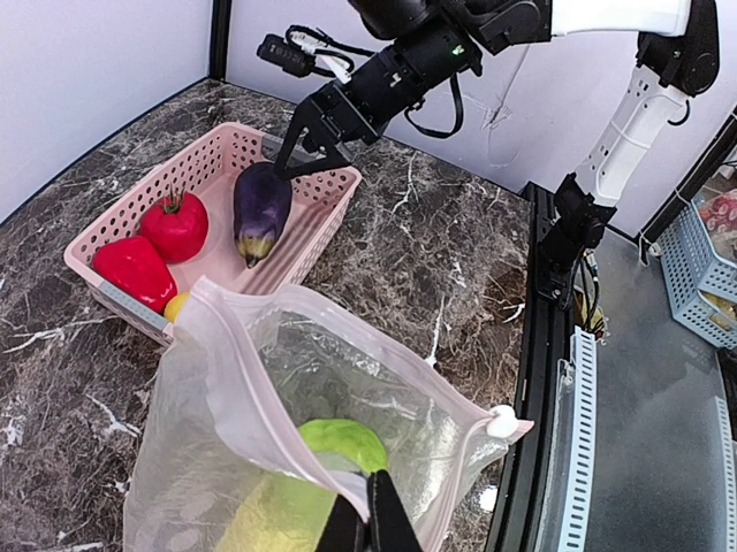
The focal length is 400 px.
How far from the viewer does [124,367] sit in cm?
33.8

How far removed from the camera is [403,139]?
2.562 ft

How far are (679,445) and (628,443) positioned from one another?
12.7cm

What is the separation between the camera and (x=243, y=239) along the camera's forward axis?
0.42 m

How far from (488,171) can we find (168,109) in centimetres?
64.0

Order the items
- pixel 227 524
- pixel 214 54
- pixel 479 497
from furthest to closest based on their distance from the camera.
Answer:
pixel 214 54 → pixel 479 497 → pixel 227 524

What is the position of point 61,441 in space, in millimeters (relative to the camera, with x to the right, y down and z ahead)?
(-277, 153, 274)

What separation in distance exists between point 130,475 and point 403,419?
254 millimetres

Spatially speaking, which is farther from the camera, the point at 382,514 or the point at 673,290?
the point at 673,290

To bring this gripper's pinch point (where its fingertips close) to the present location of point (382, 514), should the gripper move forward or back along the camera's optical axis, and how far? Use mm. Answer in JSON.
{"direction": "back", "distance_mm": 23}

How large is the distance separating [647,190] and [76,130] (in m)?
1.05

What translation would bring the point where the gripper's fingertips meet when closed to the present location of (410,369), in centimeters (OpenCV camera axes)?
(2.5, -0.6, 10.8)

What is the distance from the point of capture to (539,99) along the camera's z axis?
0.62 meters

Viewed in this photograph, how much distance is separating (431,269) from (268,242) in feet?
0.71

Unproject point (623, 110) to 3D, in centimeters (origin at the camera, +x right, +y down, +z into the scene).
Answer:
(32.2, -20.2, 37.5)

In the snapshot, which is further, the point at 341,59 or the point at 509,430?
the point at 341,59

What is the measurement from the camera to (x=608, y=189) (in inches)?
17.10

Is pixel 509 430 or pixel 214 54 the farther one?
pixel 214 54

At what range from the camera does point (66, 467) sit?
0.856ft

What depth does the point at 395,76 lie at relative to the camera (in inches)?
11.73

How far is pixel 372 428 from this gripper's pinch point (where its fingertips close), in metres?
0.14

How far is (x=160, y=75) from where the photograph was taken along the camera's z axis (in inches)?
24.52

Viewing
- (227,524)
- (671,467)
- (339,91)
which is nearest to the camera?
(227,524)

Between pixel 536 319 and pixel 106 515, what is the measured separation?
546 millimetres

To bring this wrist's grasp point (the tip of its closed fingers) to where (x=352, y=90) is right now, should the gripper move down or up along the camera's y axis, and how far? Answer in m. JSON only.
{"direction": "up", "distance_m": 0.214}

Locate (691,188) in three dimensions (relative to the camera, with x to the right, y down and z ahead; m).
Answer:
(0.654, -0.176, 0.569)

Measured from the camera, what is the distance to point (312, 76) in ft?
2.38
